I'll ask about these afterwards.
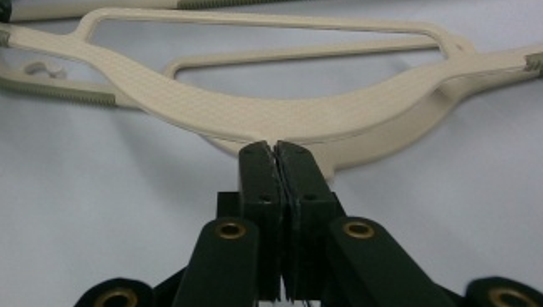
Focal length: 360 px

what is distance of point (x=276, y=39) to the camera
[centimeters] Maybe 19.8 cm.
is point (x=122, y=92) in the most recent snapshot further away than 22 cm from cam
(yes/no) No
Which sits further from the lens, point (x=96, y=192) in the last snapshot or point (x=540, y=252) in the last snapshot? point (x=96, y=192) in the last snapshot
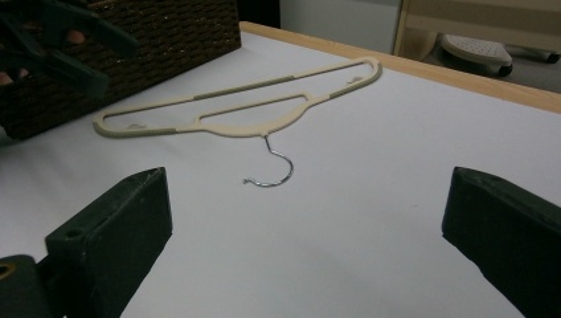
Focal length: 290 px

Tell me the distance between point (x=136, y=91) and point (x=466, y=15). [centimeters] Estimated: 136.5 cm.
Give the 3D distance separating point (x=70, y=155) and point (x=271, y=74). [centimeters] About 28.8 cm apart.
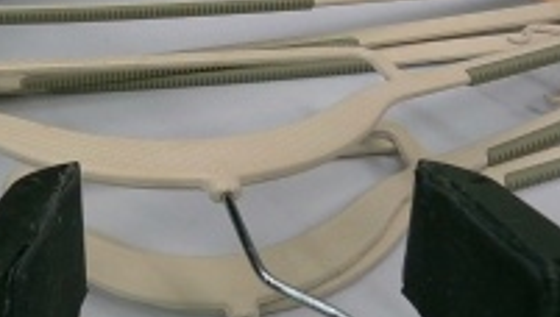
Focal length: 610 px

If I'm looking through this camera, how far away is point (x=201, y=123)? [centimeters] Around 25.0 cm.
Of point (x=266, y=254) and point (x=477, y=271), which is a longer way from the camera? That would be point (x=266, y=254).
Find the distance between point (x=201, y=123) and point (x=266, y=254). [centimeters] About 7.1 cm, straight-line.
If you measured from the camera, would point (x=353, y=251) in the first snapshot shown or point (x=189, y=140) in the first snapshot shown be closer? Going with point (x=353, y=251) in the first snapshot shown.
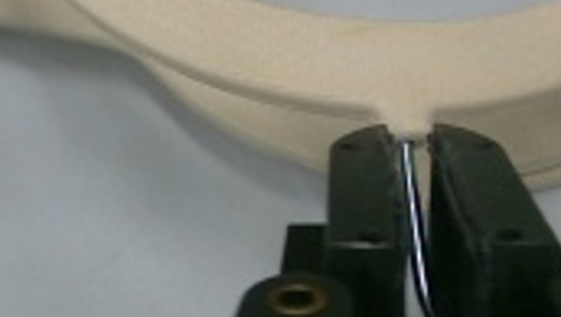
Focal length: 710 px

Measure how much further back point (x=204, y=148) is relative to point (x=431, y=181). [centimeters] I'd say 6.6 cm.
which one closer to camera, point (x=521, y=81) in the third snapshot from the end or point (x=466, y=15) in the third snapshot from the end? That would be point (x=466, y=15) in the third snapshot from the end.
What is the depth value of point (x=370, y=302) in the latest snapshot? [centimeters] The camera is 7.5 cm from point (x=370, y=302) in the latest snapshot.
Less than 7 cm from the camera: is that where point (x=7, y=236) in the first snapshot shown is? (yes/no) No
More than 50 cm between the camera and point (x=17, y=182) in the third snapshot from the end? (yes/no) No
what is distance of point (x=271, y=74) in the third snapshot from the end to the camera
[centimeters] It's 44.8 cm away.
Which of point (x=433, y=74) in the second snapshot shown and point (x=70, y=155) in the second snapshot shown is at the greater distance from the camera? Farther: point (x=433, y=74) in the second snapshot shown
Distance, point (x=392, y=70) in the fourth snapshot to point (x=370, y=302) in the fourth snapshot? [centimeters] roughly 3.6 cm
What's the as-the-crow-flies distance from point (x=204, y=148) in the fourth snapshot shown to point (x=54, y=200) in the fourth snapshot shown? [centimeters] Approximately 3.3 cm.
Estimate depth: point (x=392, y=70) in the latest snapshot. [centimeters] Around 9.7 cm.
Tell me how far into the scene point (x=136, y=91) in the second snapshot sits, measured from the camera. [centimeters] 43.0 cm from the camera.
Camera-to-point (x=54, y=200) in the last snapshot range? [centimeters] About 15.6 cm from the camera.
